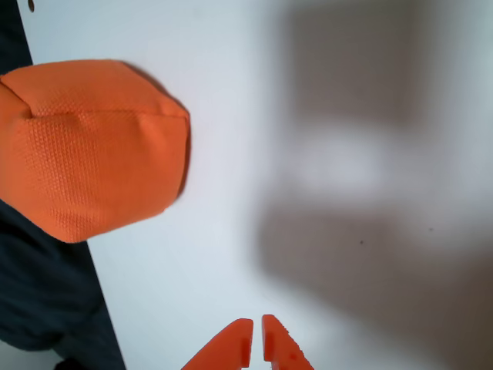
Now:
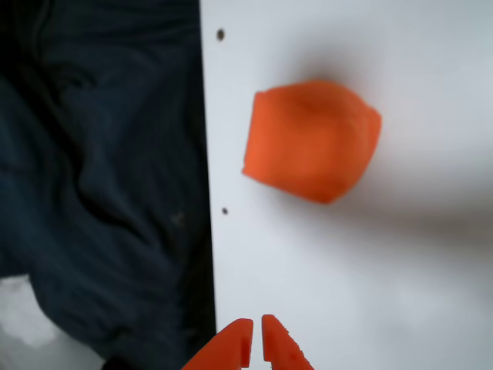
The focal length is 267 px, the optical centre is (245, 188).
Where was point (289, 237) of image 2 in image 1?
[150, 280]
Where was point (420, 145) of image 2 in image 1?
[263, 167]
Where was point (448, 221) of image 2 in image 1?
[319, 288]
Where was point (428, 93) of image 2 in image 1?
[259, 79]
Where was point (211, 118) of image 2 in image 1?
hidden
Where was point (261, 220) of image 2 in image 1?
[120, 254]
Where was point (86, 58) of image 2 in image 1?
out of view
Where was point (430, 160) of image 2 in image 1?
[281, 193]
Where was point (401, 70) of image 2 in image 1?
[217, 37]
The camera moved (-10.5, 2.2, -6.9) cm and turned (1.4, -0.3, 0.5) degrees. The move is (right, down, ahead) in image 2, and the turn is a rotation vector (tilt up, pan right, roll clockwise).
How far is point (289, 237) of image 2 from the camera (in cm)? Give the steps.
In image 1: (150, 280)
Lens distortion: small
Without the rotation = (150, 280) rotated by (-1.4, 0.3, -0.5) degrees = (152, 288)
Shift in x = 152 − 289 = -137 px
Pixels from centre = 152 − 245 = -93 px
Depth = (focal length × move right − pixels from centre × move ahead) / shift = (267 × (-10.5) − (-93) × (-6.9)) / (-137) = (-2803.5 − 641.7) / (-137) = -3445.2 / (-137) = 25.1 cm
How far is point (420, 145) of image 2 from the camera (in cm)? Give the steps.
In image 1: (263, 167)
Lens distortion: small
Without the rotation = (263, 167) rotated by (-1.4, 0.3, -0.5) degrees = (264, 173)
Shift in x = 264 − 420 = -156 px
Pixels from centre = 264 − 245 = 19 px
Depth = (focal length × move right − pixels from centre × move ahead) / shift = (267 × (-10.5) − 19 × (-6.9)) / (-156) = (-2803.5 − (-131.1)) / (-156) = -2672.4 / (-156) = 17.1 cm
